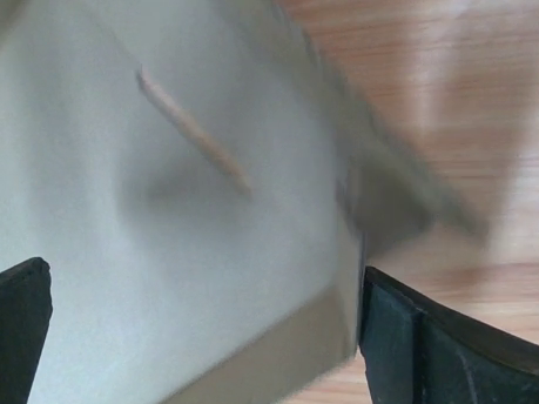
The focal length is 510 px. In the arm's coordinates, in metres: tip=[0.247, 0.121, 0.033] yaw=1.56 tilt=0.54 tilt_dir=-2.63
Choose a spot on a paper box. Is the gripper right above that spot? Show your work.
Paper box: at (15, 96)
Where the gripper would land: (221, 239)
Error right in the image ≈ -0.071 m
Error up in the image ≈ 0.043 m
Image right, in the arm's axes = (cos(yaw), sin(yaw)) = (cos(1.56), sin(1.56)) = (0.011, 1.000)
Image up, in the arm's axes = (-sin(yaw), cos(yaw)) = (-1.000, 0.011)
Move = error right × image right + error up × image up = -0.071 × (0.011, 1.000) + 0.043 × (-1.000, 0.011) = (-0.044, -0.071) m
New position = tip + move = (0.247, 0.121) + (-0.044, -0.071) = (0.203, 0.050) m
Length of the move = √((-0.044)² + (-0.071)²) = 0.084 m
Lined up (within 0.02 m)? 0.084 ≥ 0.02, so no
